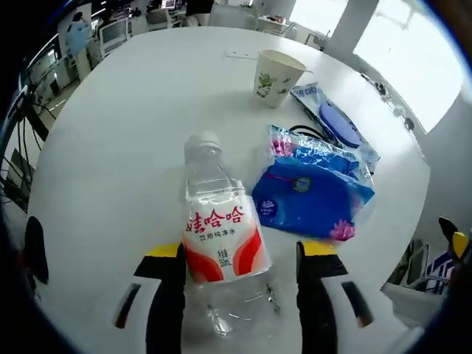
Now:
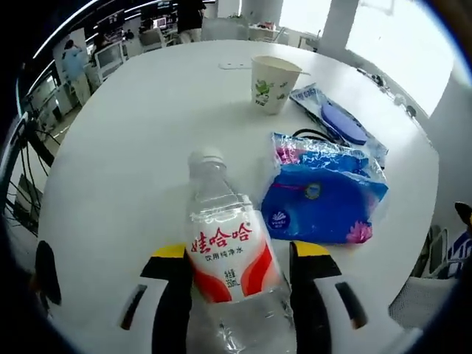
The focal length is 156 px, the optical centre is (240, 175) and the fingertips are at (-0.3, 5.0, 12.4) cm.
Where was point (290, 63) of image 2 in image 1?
[295, 59]
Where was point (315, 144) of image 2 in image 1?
[309, 140]
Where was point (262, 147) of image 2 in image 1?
[259, 138]
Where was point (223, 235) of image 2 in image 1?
[218, 216]
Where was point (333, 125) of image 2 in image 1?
[329, 125]
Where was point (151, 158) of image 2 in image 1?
[149, 139]
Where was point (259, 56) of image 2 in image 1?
[266, 50]
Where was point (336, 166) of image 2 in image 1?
[327, 164]
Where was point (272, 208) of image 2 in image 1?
[262, 196]
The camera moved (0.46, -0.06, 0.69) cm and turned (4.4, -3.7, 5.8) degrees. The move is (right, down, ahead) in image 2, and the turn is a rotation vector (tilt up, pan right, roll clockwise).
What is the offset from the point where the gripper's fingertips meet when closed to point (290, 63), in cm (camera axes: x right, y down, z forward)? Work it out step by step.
Same point in image 1: (295, 59)
Lens distortion: too large to triangulate
Depth by eye ≈ 19.0 cm
Right of the camera ≈ 7.8 cm
Down from the camera ≈ -17.7 cm
From the fingertips = (right, down, depth) − fingertips = (7.8, -17.7, 19.0) − (-0.3, 5.0, 12.4) = (8.1, -22.7, 6.6) cm
Between the fingers? no
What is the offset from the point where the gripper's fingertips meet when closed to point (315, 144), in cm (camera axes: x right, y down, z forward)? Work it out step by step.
Same point in image 1: (309, 140)
Lens distortion: small
With the camera's turn undone = (309, 140) rotated by (-4.4, 3.7, -5.8) degrees = (317, 144)
Shift in x = 317 − 315 = 2 px, too small to triangulate
Depth by eye ≈ 15.9 cm
Right of the camera ≈ 8.4 cm
Down from the camera ≈ -3.5 cm
From the fingertips = (right, down, depth) − fingertips = (8.4, -3.5, 15.9) − (-0.3, 5.0, 12.4) = (8.7, -8.5, 3.5) cm
Between the fingers? no
